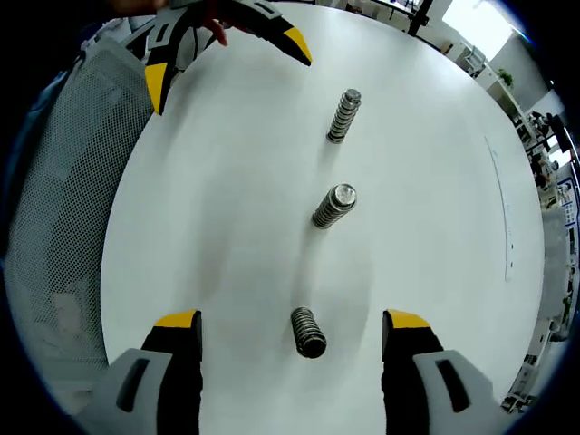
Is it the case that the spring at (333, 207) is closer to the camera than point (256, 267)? Yep
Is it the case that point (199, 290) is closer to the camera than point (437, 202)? Yep
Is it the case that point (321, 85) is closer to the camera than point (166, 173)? Nope
